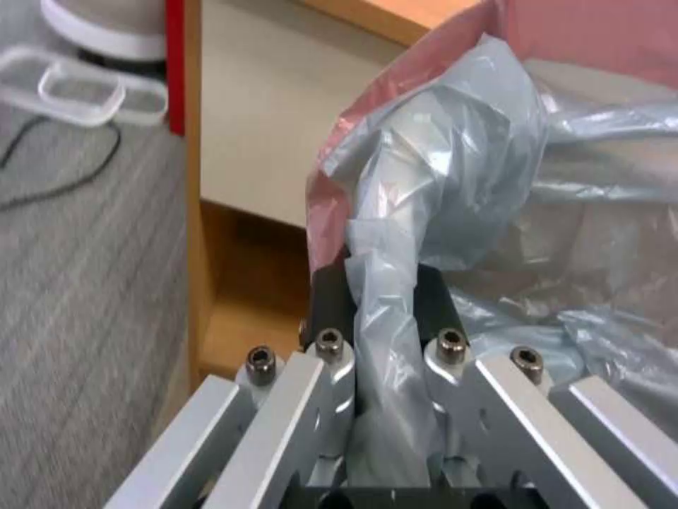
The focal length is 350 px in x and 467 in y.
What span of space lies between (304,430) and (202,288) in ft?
1.194

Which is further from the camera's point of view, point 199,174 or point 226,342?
point 226,342

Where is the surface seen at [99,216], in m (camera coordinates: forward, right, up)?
(0.620, -0.434, 0.050)

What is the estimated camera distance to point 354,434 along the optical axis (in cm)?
9.3

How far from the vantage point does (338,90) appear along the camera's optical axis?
0.857ft

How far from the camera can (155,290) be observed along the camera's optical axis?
57.2 centimetres

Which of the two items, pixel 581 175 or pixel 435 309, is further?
pixel 581 175

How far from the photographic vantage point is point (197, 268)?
1.227 ft

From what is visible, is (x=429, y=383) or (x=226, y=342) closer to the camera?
(x=429, y=383)

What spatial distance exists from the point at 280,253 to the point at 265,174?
11.97 inches

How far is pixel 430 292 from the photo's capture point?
0.366ft

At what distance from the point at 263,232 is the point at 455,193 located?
1.727 ft

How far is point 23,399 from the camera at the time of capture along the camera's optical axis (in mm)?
432

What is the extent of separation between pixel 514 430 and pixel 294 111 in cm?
24.1

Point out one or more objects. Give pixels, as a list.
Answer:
- bag [395,232]

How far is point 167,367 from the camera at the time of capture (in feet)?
1.662

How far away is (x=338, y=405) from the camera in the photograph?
0.091 metres

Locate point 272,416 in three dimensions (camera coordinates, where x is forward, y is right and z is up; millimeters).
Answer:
(72, -14, -25)
